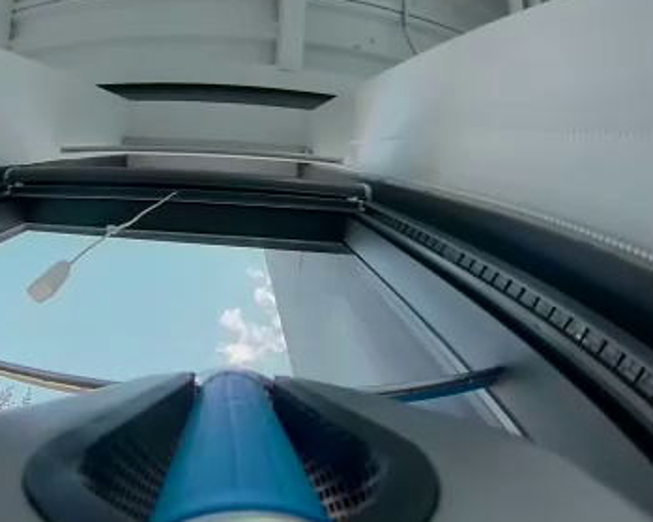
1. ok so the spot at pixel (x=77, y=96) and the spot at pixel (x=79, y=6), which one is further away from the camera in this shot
the spot at pixel (x=79, y=6)
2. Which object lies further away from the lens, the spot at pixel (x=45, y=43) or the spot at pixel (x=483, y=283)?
the spot at pixel (x=45, y=43)
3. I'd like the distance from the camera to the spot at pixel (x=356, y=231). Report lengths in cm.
49 cm
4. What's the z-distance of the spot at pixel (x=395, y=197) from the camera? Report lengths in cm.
47 cm
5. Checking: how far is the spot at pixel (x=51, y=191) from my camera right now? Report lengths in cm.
31 cm
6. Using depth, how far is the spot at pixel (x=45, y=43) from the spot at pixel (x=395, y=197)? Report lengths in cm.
189 cm
